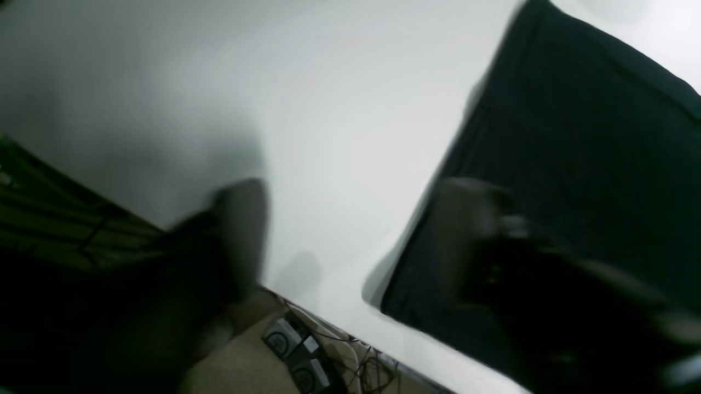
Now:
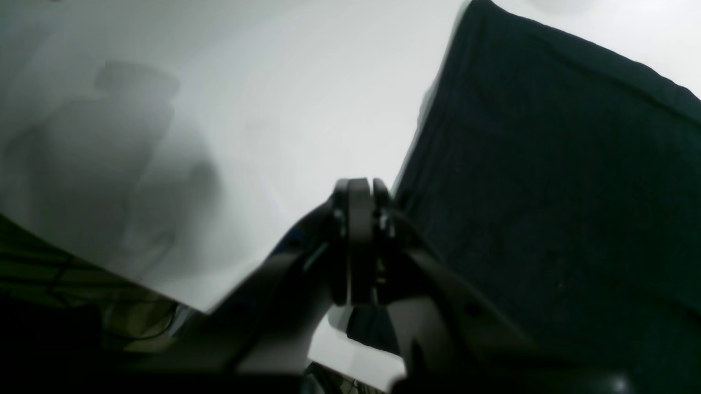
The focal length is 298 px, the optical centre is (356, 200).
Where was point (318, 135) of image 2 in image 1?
[364, 117]
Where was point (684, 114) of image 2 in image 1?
out of view
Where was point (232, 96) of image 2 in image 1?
[283, 71]
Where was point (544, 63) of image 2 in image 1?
[596, 66]
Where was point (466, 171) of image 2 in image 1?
[508, 165]
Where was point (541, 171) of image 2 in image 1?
[584, 172]
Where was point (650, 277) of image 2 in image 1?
[684, 288]
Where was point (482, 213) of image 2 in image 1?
[521, 208]
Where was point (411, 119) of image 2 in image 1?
[457, 109]
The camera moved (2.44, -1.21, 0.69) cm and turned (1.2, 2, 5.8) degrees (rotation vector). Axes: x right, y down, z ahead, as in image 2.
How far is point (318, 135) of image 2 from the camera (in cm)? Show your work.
Match in image 1: (364, 117)
Lens distortion: small
Corrected for the turn = (364, 117) rotated by (-1.2, -2, -5.8) degrees = (346, 124)
Shift in x = 346 - 318 = 28 px
Pixels from centre = 346 - 356 = -10 px
Depth = (focal length * move right - pixels from centre * move ahead) / shift = (298 * 2.44 - (-10) * 0.69) / 28 = (727.12 - (-6.9)) / 28 = 734.02 / 28 = 26.2 cm
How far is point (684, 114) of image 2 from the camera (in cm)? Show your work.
Match in image 1: out of view, so can't triangulate
Depth by eye ~ 26.0 cm
